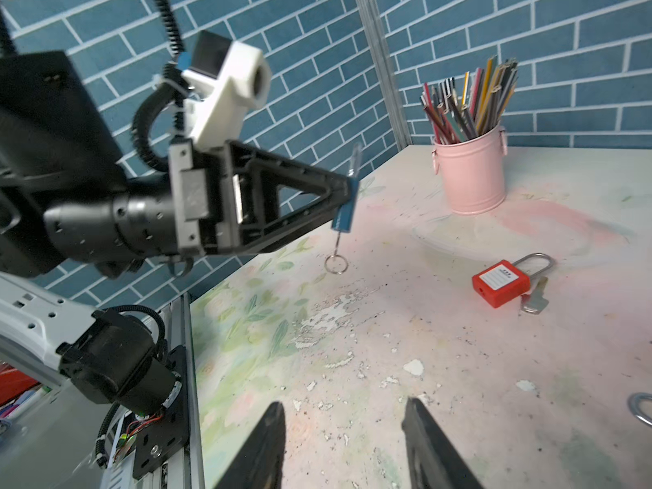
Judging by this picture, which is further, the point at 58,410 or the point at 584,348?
the point at 58,410

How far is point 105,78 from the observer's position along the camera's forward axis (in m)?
0.541

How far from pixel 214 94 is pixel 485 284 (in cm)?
31.4

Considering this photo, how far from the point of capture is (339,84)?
2.420 feet

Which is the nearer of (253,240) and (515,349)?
(253,240)

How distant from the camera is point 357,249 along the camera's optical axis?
0.511 m

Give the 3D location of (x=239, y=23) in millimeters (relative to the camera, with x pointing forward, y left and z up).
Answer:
(608, 179, 433)

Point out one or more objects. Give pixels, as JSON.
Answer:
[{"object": "ring", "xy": [335, 263]}]

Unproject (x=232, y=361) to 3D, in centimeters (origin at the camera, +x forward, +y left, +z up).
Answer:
(43.2, 14.5, -17.2)

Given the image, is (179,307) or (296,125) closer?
(179,307)

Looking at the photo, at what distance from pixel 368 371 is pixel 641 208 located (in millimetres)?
379

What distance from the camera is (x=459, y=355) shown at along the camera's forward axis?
27.9 cm

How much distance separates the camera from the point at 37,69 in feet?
0.518

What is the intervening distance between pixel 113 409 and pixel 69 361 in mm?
184

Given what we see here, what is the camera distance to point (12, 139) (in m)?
0.160

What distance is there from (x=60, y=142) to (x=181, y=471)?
0.343 metres

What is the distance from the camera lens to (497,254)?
0.358m

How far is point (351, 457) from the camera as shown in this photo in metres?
0.253
